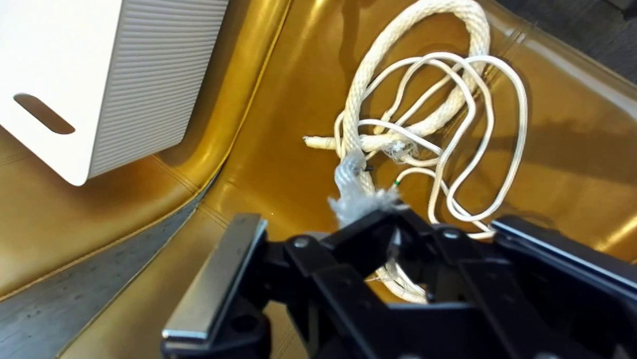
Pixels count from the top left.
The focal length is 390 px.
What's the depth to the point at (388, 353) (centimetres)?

7.2 cm.

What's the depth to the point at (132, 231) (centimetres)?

47.8 cm.

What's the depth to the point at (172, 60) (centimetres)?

42.1 cm.

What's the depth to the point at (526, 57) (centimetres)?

37.1 cm.

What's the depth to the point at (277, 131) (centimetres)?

49.8 cm.

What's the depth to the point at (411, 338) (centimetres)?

7.6 cm.

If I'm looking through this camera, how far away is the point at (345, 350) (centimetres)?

8.2 cm.

